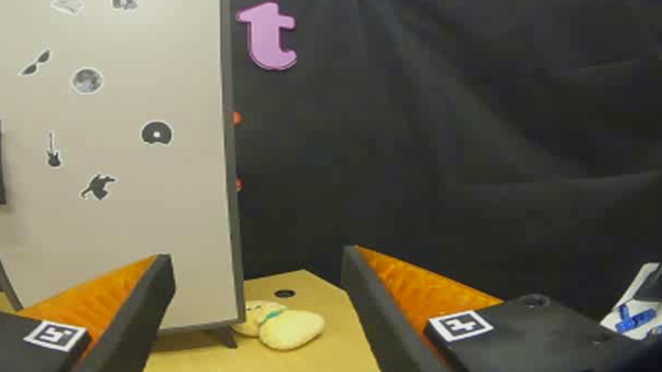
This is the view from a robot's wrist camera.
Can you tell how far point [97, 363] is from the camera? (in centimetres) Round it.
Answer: 7
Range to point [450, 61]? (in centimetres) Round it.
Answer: 110
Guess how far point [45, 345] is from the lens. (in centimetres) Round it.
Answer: 6
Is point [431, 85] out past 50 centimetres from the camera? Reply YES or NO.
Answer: YES
